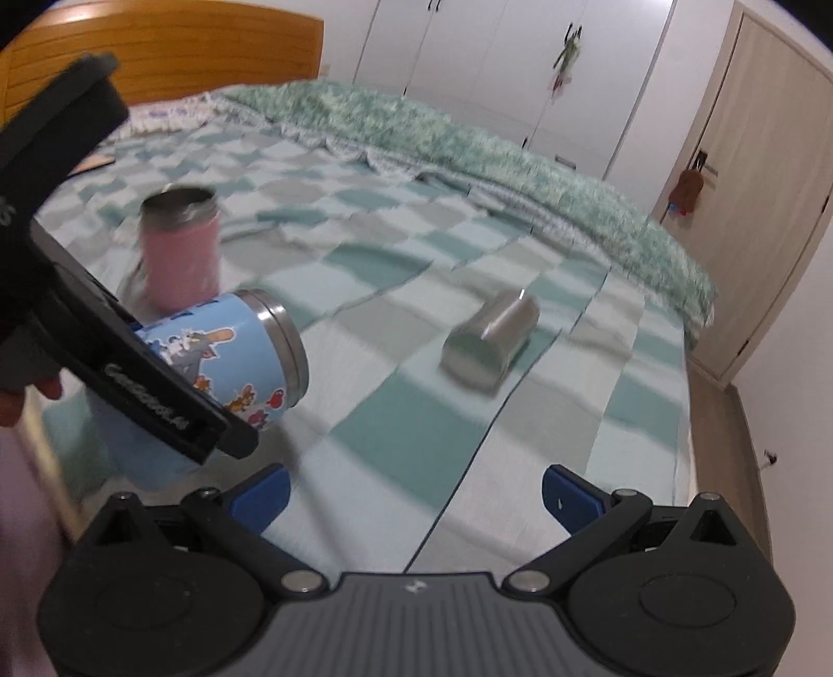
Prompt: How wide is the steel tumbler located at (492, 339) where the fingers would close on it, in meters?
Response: approximately 0.062 m

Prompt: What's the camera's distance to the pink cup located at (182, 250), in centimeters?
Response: approximately 29.2 cm

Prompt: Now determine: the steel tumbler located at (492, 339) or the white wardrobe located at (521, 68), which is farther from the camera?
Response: the white wardrobe

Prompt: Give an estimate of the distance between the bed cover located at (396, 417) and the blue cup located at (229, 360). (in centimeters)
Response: approximately 16.8 cm

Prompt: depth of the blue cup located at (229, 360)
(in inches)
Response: approximately 7.0 in

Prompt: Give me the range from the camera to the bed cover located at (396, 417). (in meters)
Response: approximately 0.322 m

